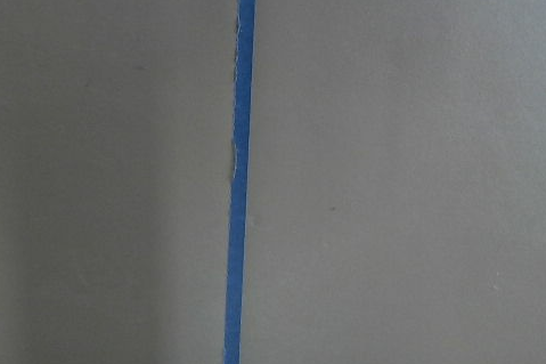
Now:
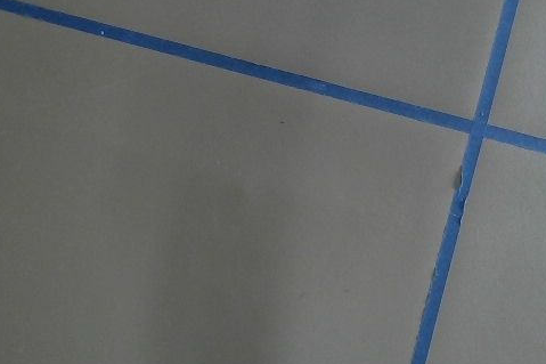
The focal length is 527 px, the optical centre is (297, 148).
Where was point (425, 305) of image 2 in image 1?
[235, 63]
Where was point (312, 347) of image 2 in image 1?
[115, 141]
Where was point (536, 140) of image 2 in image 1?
out of view
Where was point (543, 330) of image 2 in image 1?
[374, 63]
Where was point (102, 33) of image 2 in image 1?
out of view
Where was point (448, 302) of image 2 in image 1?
[261, 55]
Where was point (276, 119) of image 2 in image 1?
out of view
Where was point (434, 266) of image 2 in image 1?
[236, 15]
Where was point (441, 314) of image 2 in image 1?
[256, 70]
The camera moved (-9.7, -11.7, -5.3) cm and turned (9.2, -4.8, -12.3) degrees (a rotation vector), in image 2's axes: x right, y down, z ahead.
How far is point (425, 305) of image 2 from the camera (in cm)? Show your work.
In image 1: (235, 63)
Lens distortion: small
Without the rotation = (235, 63) rotated by (-9.2, 4.8, 12.3) degrees = (290, 142)
Disparity in y = 142 - 305 = -163 px
Pixels from centre = 142 - 148 = -6 px
Depth = (focal length * move down - pixels from centre * move ahead) / disparity = (527 * (-11.7) - (-6) * (-5.3)) / (-163) = (-6165.9 - 31.8) / (-163) = -6197.7 / (-163) = 38.0 cm
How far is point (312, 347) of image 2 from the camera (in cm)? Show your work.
In image 1: (115, 141)
Lens distortion: small
Without the rotation = (115, 141) rotated by (-9.2, 4.8, 12.3) degrees = (159, 191)
Disparity in y = 191 - 347 = -156 px
Pixels from centre = 191 - 148 = 43 px
Depth = (focal length * move down - pixels from centre * move ahead) / disparity = (527 * (-11.7) - 43 * (-5.3)) / (-156) = (-6165.9 - (-227.9)) / (-156) = -5938 / (-156) = 38.1 cm
